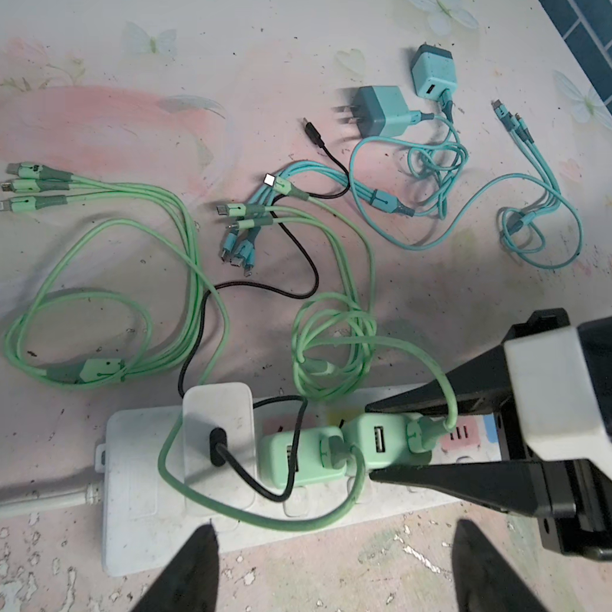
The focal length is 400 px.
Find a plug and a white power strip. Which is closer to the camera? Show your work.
Plug: pixel (432, 62), depth ≈ 42.6 cm
White power strip: pixel (153, 521), depth ≈ 20.9 cm
Compare the depths: 20.9 < 42.6
Answer: white power strip
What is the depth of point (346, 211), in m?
0.358
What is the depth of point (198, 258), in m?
0.296
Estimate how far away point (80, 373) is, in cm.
24.6
